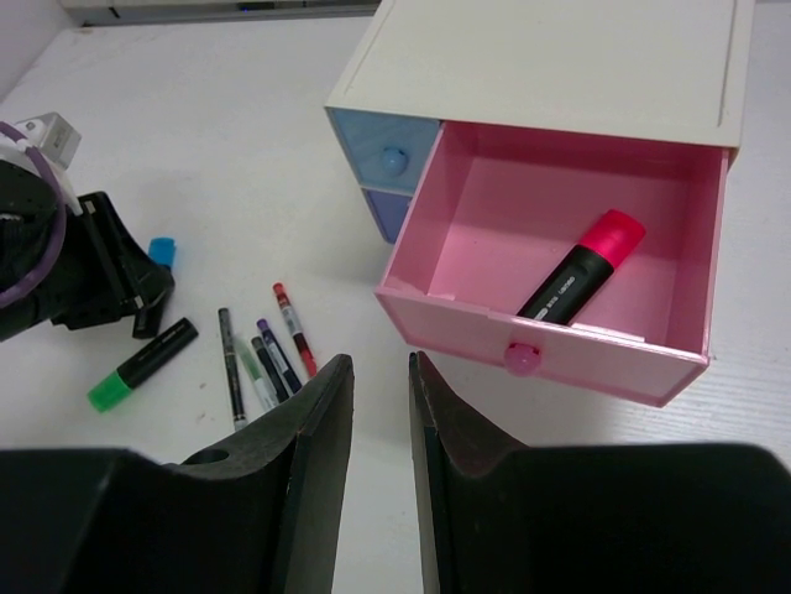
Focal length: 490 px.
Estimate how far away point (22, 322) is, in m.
0.307
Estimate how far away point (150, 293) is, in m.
0.422
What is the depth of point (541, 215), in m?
0.319
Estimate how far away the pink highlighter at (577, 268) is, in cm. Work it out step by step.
Real size ≈ 2.6 cm
Endpoints: (565, 258), (600, 287)
Size in pixels = √((600 − 565)² + (287 − 258)²) = 45 px
Distance = focal length × real size ÷ size in pixels = 490 × 2.6 ÷ 45 = 28.3 cm
